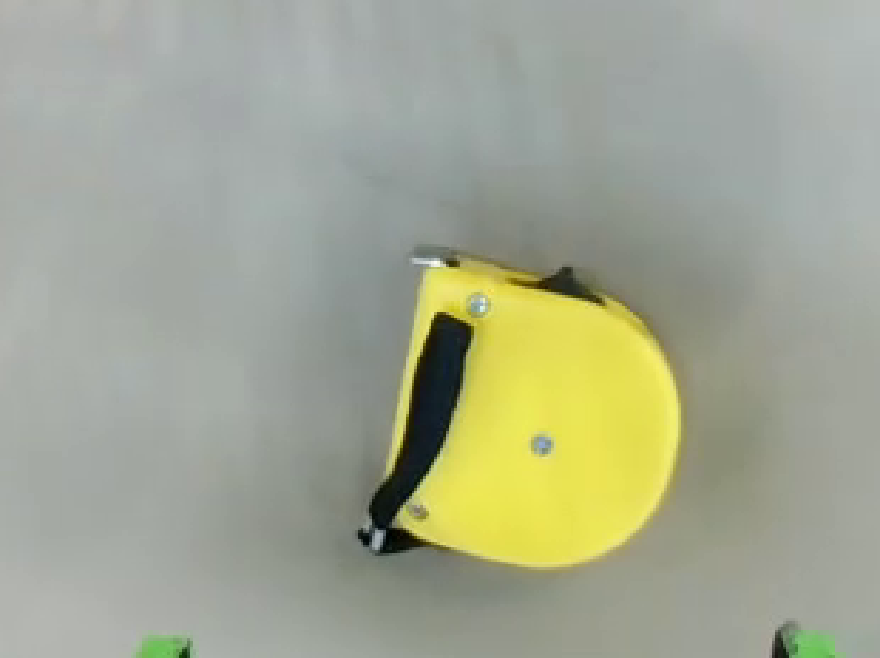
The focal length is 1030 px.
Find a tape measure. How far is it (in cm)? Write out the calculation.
Position in the image: (532, 426)
Opposite edges: (398, 400), (680, 437)
Size in pixels = √((680 - 398)² + (437 - 400)²) = 284 px
Actual size ≈ 5.6 cm
Depth = focal length · actual size / size in pixels = 1030 · 5.6 / 284 = 20.3 cm
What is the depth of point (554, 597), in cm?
23.3
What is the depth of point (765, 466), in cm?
22.2
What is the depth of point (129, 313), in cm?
22.5
